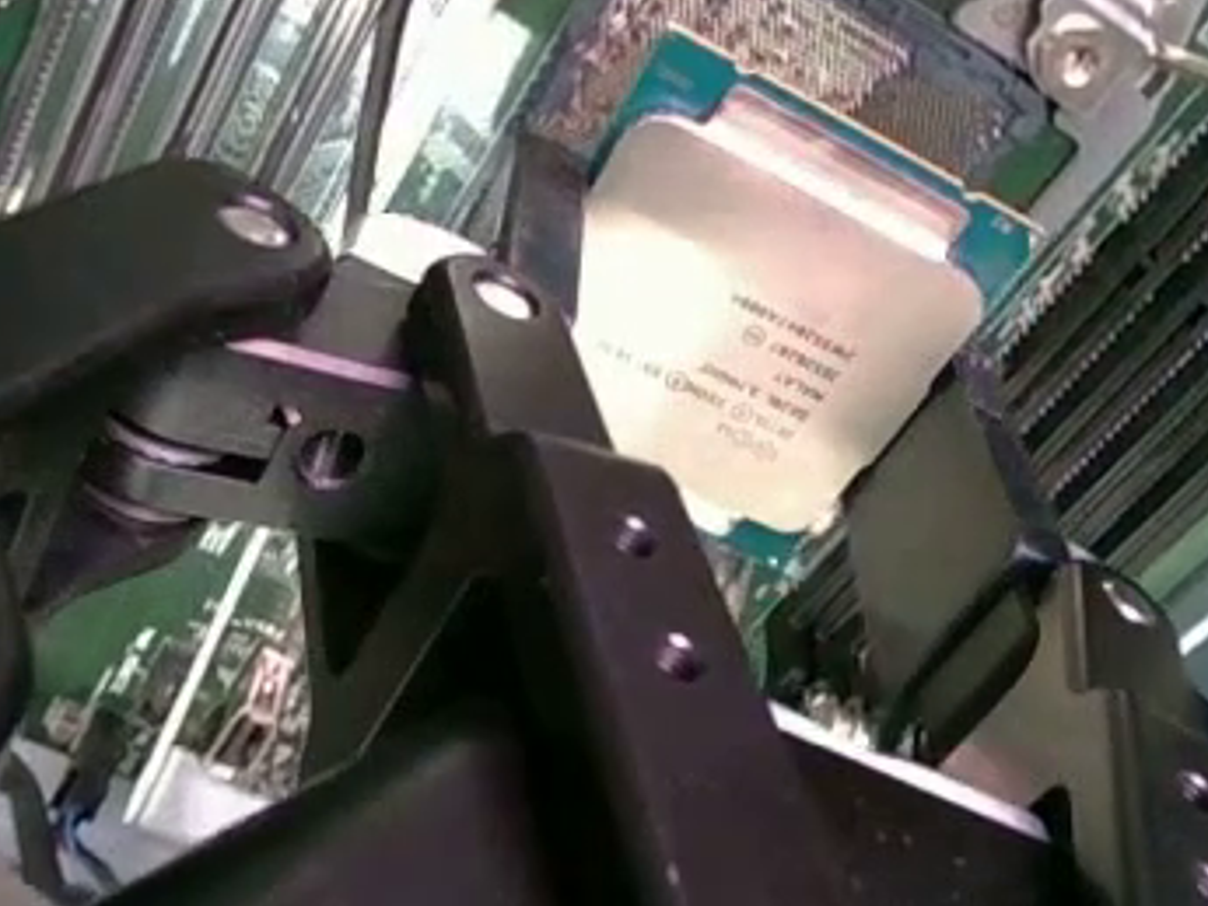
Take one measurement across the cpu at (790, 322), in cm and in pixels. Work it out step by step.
Actual size ≈ 4.2 cm
Opposite edges: (592, 190), (915, 406)
Size in the image = √((915 − 592)² + (406 − 190)²) = 389 px
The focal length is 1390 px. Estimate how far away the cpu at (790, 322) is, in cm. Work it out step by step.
Depth = focal length × actual size / size in the image = 1390 × 4.2 / 389 = 15.0 cm
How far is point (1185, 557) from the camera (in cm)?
19.3
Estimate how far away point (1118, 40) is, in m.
0.15
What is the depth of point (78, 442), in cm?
9.1
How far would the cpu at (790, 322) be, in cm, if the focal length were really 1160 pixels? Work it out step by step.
Depth = focal length × actual size / size in the image = 1160 × 4.2 / 389 = 12.5 cm
